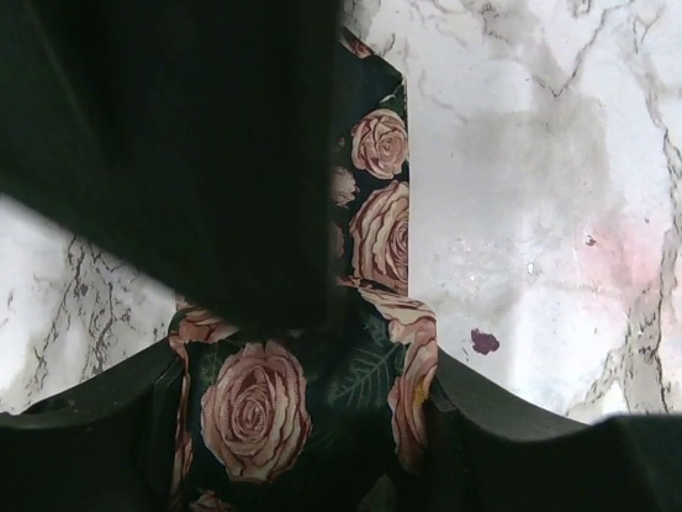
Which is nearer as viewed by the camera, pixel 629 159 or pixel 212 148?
pixel 212 148

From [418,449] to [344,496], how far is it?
0.02 metres

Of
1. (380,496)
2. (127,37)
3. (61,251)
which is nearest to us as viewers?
(127,37)

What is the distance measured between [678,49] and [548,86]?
50 mm

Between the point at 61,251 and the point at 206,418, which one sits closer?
the point at 206,418

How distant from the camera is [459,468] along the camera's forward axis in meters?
0.07

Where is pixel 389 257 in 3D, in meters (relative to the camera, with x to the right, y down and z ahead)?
(0.015, 0.000, 0.150)

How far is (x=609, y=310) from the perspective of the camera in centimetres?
15.8

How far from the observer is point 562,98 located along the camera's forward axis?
6.63 inches

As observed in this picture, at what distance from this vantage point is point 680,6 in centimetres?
17.5

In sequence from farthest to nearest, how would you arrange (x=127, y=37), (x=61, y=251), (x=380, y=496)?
(x=61, y=251) > (x=380, y=496) > (x=127, y=37)

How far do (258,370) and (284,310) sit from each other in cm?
3.8

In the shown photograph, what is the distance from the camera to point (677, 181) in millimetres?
166

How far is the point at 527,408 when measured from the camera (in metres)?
0.08

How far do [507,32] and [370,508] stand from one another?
15.9 cm

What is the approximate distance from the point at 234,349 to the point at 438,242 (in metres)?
0.09

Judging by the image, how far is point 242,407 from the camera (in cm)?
9.1

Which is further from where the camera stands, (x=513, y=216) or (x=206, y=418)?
(x=513, y=216)

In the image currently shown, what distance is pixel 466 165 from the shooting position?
0.537 ft

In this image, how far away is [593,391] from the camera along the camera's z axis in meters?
0.15

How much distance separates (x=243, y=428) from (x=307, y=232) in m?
0.05

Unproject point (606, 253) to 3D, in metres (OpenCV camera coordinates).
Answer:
(0.088, -0.001, 0.161)

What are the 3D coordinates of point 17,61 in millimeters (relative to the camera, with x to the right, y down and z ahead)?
(-27, -17, 41)
